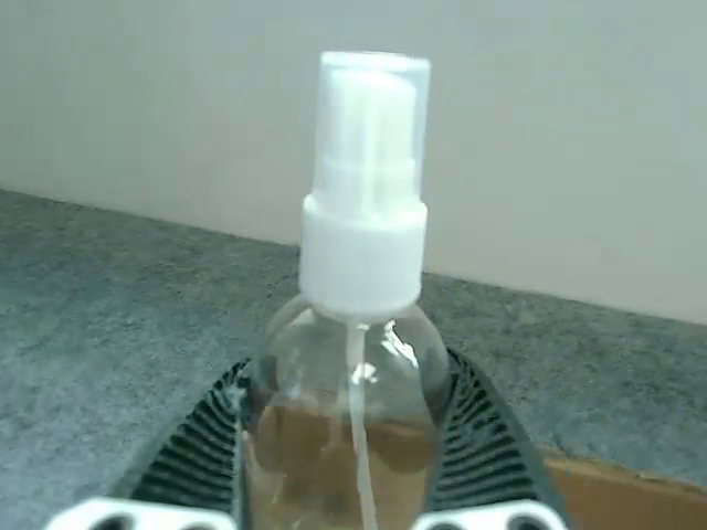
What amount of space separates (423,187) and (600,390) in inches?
5.85

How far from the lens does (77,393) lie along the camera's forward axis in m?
0.22

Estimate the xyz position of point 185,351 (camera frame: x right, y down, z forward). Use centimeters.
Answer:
(-9.1, 4.3, 25.1)

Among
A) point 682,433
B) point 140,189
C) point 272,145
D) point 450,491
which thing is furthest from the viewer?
point 140,189

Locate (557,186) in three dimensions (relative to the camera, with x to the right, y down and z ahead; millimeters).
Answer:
(105, -44, 274)

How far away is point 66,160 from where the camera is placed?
1.373 ft

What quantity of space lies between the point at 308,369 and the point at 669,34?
0.23 m

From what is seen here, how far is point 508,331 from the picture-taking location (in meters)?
0.27

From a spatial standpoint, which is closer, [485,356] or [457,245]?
[485,356]

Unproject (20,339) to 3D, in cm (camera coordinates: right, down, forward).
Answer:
(-18.0, 3.8, 26.0)

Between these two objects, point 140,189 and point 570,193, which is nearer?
point 570,193

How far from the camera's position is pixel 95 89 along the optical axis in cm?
37.4

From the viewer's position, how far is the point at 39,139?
42.2 cm

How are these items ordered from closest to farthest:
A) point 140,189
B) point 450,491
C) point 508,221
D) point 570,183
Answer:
point 450,491 < point 570,183 < point 508,221 < point 140,189

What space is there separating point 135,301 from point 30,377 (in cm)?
7.0

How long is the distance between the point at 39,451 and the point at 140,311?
0.10m

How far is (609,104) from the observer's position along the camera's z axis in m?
0.25

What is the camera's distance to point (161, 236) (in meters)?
0.37

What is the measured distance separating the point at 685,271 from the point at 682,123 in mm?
79

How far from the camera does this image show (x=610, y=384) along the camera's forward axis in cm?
23.0

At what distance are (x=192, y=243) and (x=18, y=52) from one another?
0.699 ft

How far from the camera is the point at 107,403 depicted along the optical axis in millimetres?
218

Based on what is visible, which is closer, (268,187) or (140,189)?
(268,187)
